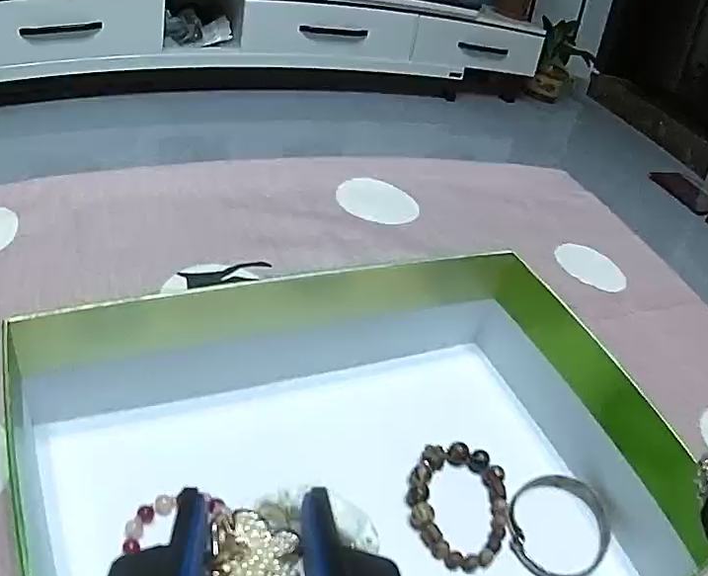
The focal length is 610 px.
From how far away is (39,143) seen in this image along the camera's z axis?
1.400m

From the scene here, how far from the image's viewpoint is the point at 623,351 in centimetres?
42.8

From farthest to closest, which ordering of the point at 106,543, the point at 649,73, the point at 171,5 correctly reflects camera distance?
1. the point at 649,73
2. the point at 171,5
3. the point at 106,543

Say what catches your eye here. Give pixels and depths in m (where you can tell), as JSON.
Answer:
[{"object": "gold flower brooch", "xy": [249, 566], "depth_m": 0.106}, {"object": "brown bead bracelet", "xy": [459, 505]}, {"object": "silver bangle", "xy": [560, 539]}, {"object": "green box", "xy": [597, 356], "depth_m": 0.297}]

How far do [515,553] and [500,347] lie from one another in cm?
13.4

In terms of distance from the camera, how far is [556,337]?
323mm

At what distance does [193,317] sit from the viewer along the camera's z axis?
10.59 inches

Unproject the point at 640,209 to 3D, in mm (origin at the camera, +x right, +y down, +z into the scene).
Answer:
(962, -274, 1858)

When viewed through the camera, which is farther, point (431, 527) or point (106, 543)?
point (431, 527)

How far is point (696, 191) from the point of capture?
214.5 centimetres

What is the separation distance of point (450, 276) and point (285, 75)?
5.708ft

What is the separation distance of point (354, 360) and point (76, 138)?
4.564ft

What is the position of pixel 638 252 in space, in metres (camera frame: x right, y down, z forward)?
(0.290, -0.041, 0.567)

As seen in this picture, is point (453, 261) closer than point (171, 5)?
Yes

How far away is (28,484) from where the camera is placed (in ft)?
0.649

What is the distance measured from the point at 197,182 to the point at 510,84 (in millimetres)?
2158

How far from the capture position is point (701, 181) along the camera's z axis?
230.8cm

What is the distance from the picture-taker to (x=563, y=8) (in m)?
2.451
